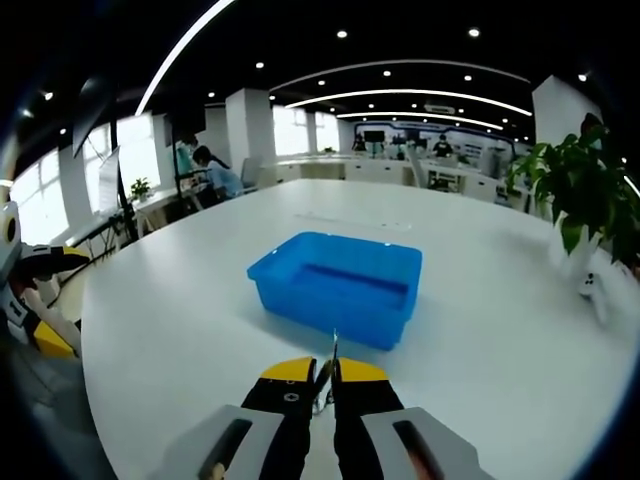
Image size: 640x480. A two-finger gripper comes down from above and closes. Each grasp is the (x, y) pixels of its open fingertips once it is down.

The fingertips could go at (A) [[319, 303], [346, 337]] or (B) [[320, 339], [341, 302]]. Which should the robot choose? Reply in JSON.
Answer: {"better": "B", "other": "slips"}

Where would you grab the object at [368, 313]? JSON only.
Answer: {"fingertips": [[399, 294], [425, 301]]}

